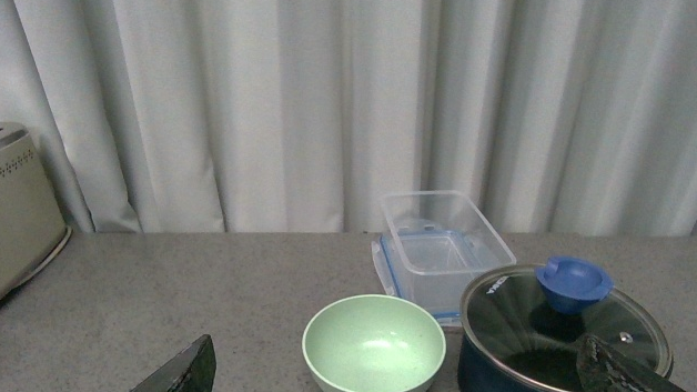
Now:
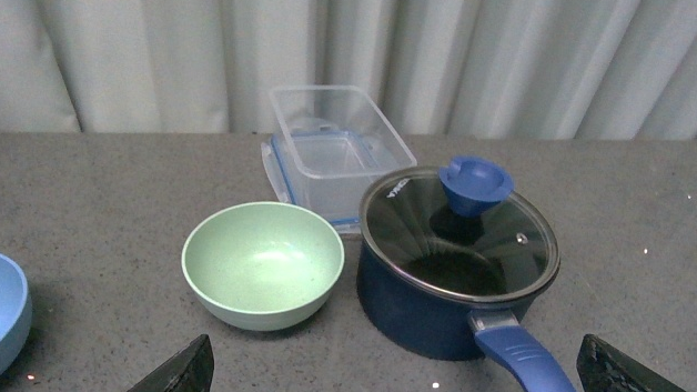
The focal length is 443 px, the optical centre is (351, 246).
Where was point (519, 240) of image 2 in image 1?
[624, 339]
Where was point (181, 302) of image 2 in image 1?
[298, 381]
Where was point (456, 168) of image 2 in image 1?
[553, 267]
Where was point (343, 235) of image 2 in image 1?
[445, 328]
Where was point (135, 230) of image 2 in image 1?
[263, 315]
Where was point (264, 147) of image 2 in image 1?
[374, 245]
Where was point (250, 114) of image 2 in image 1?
[362, 216]
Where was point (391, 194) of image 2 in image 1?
[490, 291]
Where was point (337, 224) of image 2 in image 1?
[440, 317]
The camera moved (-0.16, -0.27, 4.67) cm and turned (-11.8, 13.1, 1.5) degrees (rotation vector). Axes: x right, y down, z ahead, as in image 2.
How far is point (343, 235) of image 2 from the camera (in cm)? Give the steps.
Same point in image 1: (445, 328)
Lens distortion: small
With the camera's turn undone = (445, 328) rotated by (11.8, -13.1, -1.5) degrees = (342, 234)
Parallax in x = 342 − 343 = -1 px, too small to triangulate
Depth ≈ 48.4 cm
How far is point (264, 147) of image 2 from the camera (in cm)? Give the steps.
Same point in image 1: (374, 245)
Lens distortion: small
With the camera's turn undone = (374, 245) rotated by (11.8, -13.1, -1.5) degrees = (270, 152)
Parallax in x = 270 − 264 = 6 px, too small to triangulate
Depth ≈ 57.6 cm
